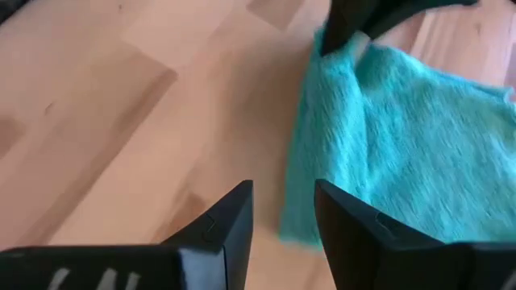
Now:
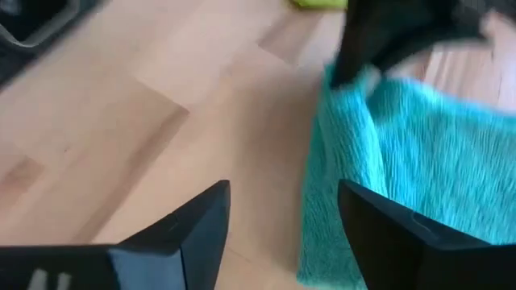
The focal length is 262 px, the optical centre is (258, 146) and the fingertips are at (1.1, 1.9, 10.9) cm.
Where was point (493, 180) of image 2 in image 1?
[470, 150]
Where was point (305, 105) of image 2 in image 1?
[294, 71]
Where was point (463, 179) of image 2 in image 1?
[442, 148]
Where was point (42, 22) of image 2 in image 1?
out of view
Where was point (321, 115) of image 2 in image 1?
[309, 82]
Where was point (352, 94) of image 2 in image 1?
[341, 62]
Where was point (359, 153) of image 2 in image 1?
[345, 117]
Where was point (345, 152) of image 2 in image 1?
[331, 116]
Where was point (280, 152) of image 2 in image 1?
[268, 117]
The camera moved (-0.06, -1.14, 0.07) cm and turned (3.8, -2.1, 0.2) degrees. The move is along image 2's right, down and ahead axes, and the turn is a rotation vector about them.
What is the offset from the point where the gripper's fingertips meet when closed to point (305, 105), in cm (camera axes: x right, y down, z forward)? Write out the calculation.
In image 1: (294, 71)
Lens distortion: small
Corrected for the turn = (294, 71) rotated by (-3.8, 2.1, -0.2) degrees = (303, 89)
Parallax in y = 89 - 105 = -16 px
Pixels from centre = 89 - 146 = -57 px
Depth = (focal length × move down - pixels from centre × move ahead) / parallax = (262 × (-1.14) - (-57) × 0.07) / (-16) = (-298.68 - (-3.99)) / (-16) = -294.69 / (-16) = 18.4 cm
Right of the camera = (x - centre x) × depth / focal length = (305 - 258) × 18.4 / 262 = 3.3 cm
Down from the camera = (y - centre y) × depth / focal length = (105 - 146) × 18.4 / 262 = -2.9 cm
Offset = (right, down, depth) - fingertips = (3.3, -2.9, 18.4) - (1.1, 1.9, 10.9) = (2.2, -4.8, 7.5) cm
Between the fingers? no
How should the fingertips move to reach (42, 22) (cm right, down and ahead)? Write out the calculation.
In image 1: out of view, so can't triangulate
Depth ≈ 15.7 cm
Right of the camera ≈ -13.1 cm
Down from the camera ≈ -7.5 cm
Offset = (right, down, depth) - fingertips = (-13.1, -7.5, 15.7) - (1.1, 1.9, 10.9) = (-14.2, -9.4, 4.8) cm
Between the fingers? no
